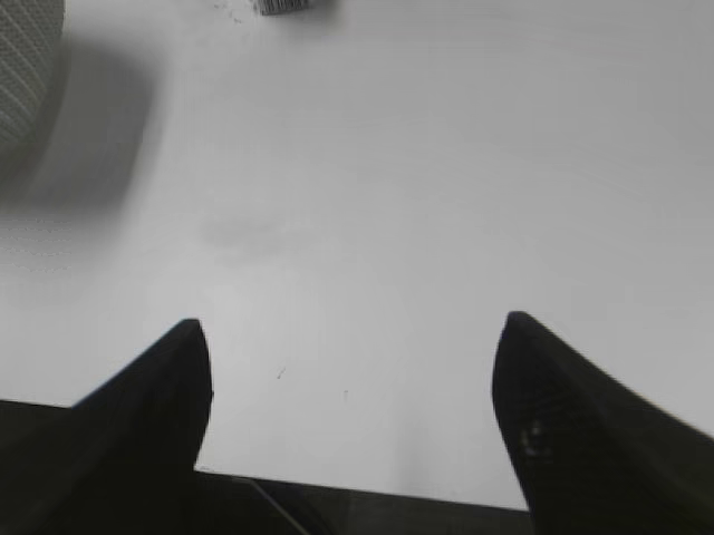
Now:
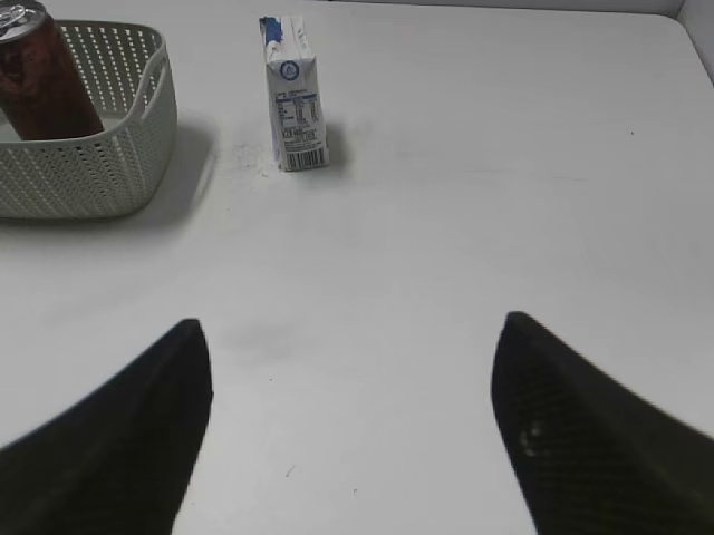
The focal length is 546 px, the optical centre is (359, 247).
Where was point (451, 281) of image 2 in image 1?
[453, 164]
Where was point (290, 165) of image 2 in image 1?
[267, 6]
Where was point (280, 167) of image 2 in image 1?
[255, 9]
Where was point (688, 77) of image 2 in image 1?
out of view
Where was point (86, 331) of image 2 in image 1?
[51, 219]
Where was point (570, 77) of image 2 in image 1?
out of view
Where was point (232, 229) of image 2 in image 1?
[203, 93]
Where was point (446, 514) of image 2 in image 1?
[434, 413]
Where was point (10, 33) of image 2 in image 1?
out of view
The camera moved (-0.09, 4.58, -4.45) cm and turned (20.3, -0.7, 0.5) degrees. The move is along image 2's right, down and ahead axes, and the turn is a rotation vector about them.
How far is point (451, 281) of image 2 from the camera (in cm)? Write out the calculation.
Same point in image 1: (453, 164)
Lens distortion: small
Without the rotation = (453, 164) rotated by (-20.3, 0.7, -0.5) degrees = (461, 359)
Disparity in y = 359 − 281 = 78 px
Pixels from centre = 359 − 247 = 112 px
Depth = (focal length × move down − pixels from centre × move ahead) / disparity = (546 × 4.58 − 112 × (-4.45)) / 78 = (2500.68 − (-498.4)) / 78 = 2999.08 / 78 = 38.4 cm
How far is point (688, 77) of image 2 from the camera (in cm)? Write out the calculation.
Same point in image 1: out of view, so can't triangulate
Depth ≈ 53.2 cm
